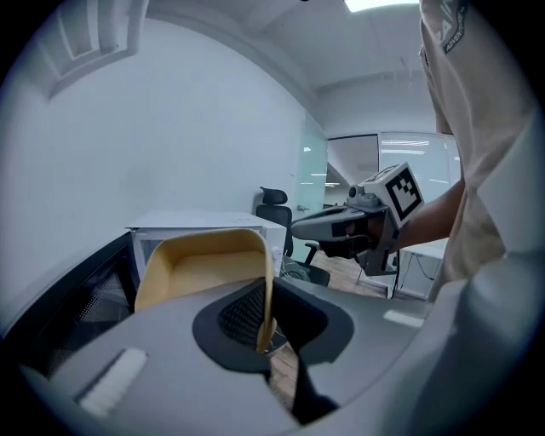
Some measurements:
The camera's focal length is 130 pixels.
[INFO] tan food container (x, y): (204,264)
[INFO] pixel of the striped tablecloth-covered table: Not in this picture
